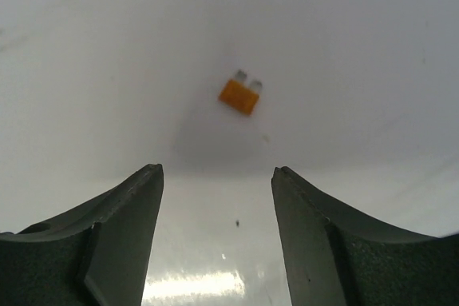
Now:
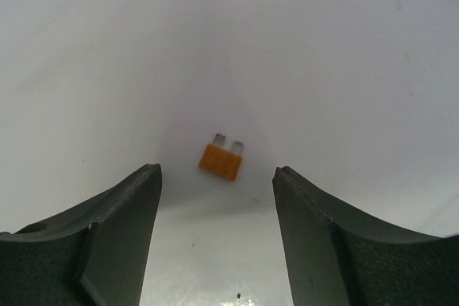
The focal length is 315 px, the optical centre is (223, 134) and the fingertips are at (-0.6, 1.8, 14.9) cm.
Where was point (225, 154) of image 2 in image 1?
[244, 91]
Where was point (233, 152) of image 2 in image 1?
[252, 89]
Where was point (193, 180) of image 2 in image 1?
[211, 112]
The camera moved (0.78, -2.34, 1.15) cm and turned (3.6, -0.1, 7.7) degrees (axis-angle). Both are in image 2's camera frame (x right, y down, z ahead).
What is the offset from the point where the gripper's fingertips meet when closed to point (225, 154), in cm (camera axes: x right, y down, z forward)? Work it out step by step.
In image 1: (244, 91)
Lens distortion: small
Without the rotation = (244, 91) rotated by (-3.6, 0.1, -7.7) degrees = (240, 109)
Disparity in y = 109 - 154 = -45 px
Pixels from centre = 109 - 134 = -25 px
Depth = (focal length × move down - pixels from centre × move ahead) / disparity = (315 × (-2.34) - (-25) × 1.15) / (-45) = (-737.1 - (-28.75)) / (-45) = -708.35 / (-45) = 15.7 cm
Right of the camera = (x - centre x) × depth / focal length = (225 - 223) × 15.7 / 315 = 0.1 cm
Down from the camera = (y - centre y) × depth / focal length = (154 - 134) × 15.7 / 315 = 1.0 cm
From the fingertips = (right, down, depth) - fingertips = (0.1, 1.0, 15.7) - (-0.6, 1.8, 14.9) = (0.7, -0.8, 0.8) cm
Is that point where the fingertips would close? maybe
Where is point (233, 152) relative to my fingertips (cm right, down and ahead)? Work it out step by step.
In image 1: (252, 89)
Lens distortion: small
Without the rotation = (252, 89) rotated by (-3.6, 0.1, -7.7) degrees = (247, 105)
Disparity in y = 105 - 152 = -47 px
Pixels from centre = 105 - 134 = -29 px
Depth = (focal length × move down - pixels from centre × move ahead) / disparity = (315 × (-2.34) - (-29) × 1.15) / (-47) = (-737.1 - (-33.35)) / (-47) = -703.75 / (-47) = 15.0 cm
Right of the camera = (x - centre x) × depth / focal length = (233 - 223) × 15.0 / 315 = 0.5 cm
Down from the camera = (y - centre y) × depth / focal length = (152 - 134) × 15.0 / 315 = 0.9 cm
From the fingertips = (right, down, depth) - fingertips = (0.5, 0.9, 15.0) - (-0.6, 1.8, 14.9) = (1.1, -0.9, 0.1) cm
Is that point where the fingertips would close? maybe
